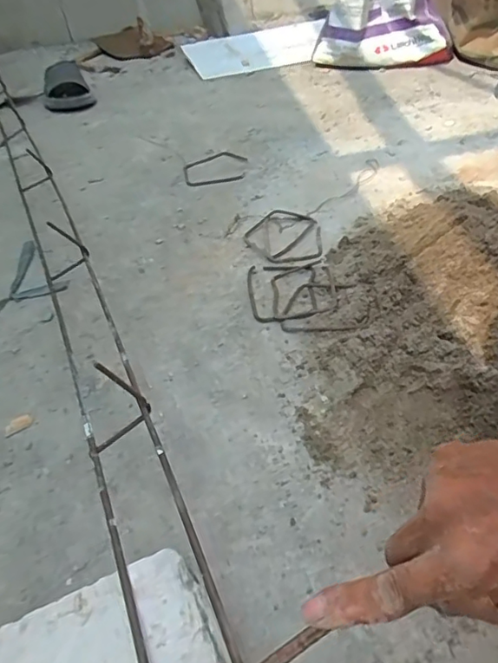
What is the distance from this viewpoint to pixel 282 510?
0.456 metres

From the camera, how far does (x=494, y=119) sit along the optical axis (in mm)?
977

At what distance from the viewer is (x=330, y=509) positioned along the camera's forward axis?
0.451m

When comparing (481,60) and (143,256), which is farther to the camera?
(481,60)

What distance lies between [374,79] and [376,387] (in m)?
0.929

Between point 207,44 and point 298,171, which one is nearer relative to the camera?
point 298,171

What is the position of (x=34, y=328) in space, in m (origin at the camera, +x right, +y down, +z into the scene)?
(-0.257, -0.005, 0.663)

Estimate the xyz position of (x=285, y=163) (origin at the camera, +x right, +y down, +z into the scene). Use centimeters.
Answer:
(6.5, -29.5, 91.4)

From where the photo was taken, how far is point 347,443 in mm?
496

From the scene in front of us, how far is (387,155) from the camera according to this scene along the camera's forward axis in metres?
0.897

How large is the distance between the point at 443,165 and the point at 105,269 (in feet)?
1.845

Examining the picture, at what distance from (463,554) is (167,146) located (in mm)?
931

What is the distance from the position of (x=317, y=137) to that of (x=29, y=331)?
61.7 cm

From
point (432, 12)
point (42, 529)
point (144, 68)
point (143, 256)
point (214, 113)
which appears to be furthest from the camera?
point (144, 68)

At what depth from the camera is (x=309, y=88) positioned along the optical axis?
119.4cm

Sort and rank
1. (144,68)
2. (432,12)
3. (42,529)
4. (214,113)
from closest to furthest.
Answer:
(42,529) < (214,113) < (432,12) < (144,68)

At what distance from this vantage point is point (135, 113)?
45.26 inches

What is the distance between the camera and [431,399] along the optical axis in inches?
19.78

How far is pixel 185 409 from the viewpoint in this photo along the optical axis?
0.548m

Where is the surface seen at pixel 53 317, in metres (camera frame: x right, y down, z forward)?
(-0.238, -0.019, 0.672)

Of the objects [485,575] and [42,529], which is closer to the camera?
[485,575]

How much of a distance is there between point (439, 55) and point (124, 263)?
939 mm

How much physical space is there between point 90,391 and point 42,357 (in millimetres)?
90
